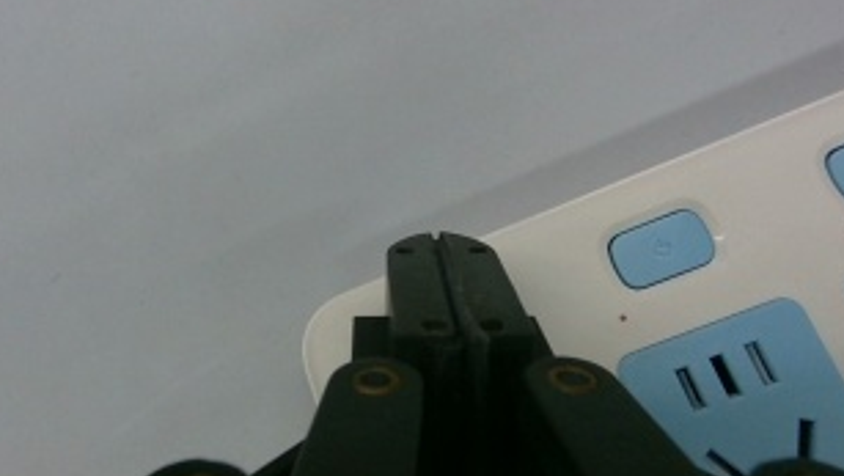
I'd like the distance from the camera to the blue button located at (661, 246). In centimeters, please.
About 11.3 cm
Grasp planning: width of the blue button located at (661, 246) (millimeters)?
About 11 mm
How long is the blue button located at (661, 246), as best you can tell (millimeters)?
About 19 mm
